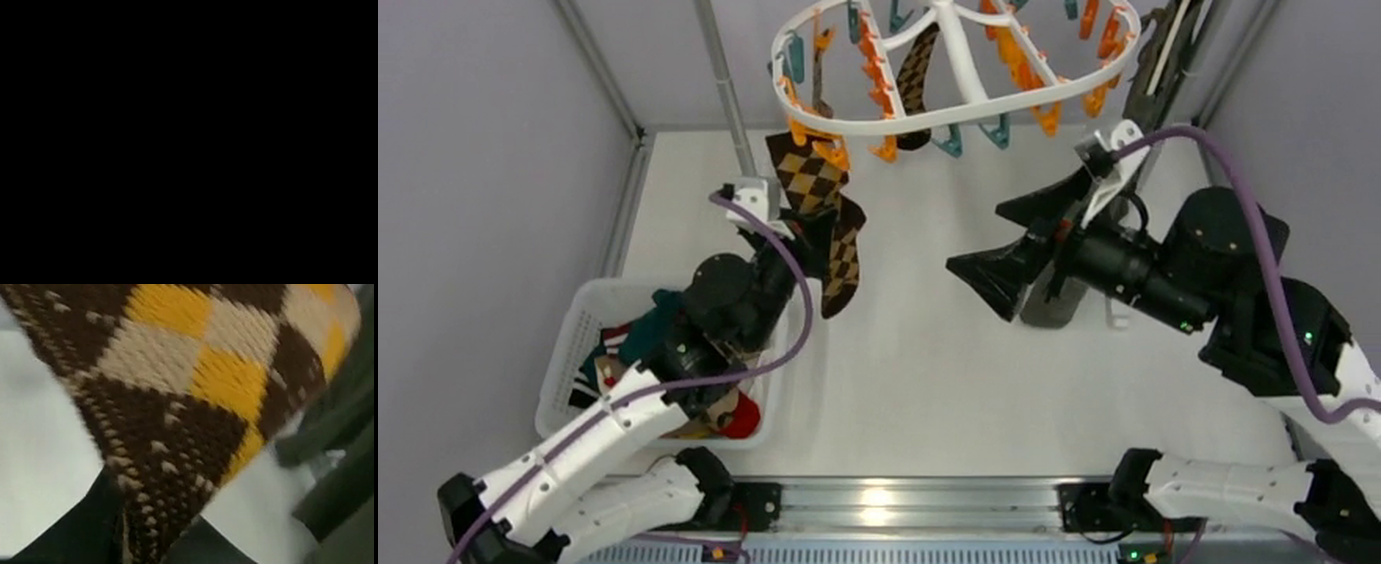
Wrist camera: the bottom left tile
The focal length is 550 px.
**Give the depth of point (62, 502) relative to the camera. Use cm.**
About 53.9 cm.

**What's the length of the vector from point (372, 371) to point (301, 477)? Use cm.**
About 15.5 cm.

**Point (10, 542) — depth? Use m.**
About 0.490 m.

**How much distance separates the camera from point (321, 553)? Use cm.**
About 56.2 cm.

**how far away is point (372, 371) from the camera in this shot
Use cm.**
About 63.2 cm.

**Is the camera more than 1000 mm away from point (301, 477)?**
No.

